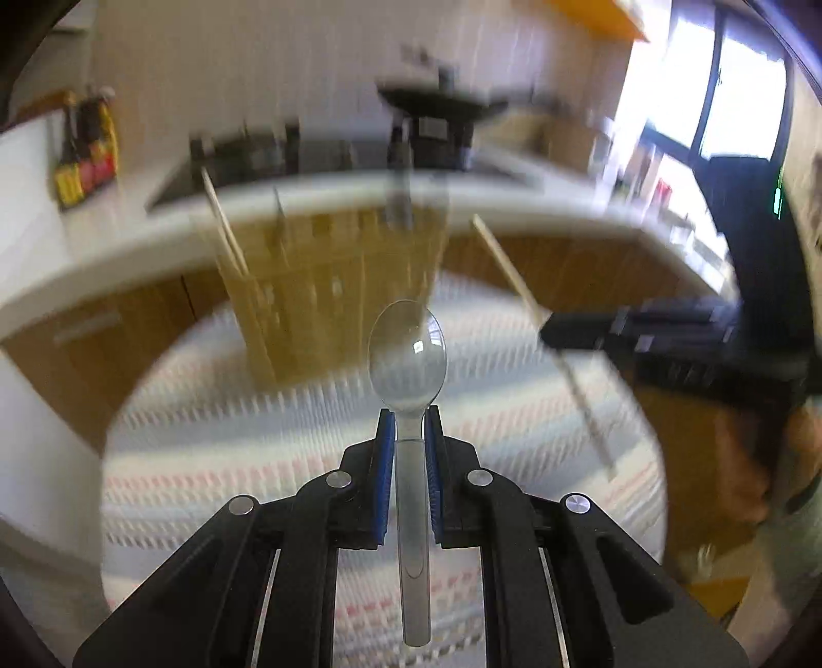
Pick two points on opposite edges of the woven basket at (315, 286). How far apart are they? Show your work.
Physical span ≈ 14.1 cm
Edges: (327, 212), (347, 366)
Apparent span = √((347 − 327)² + (366 − 212)²) = 155 px
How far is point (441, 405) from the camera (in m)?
0.29
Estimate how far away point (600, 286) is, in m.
0.82
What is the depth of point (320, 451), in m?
0.25
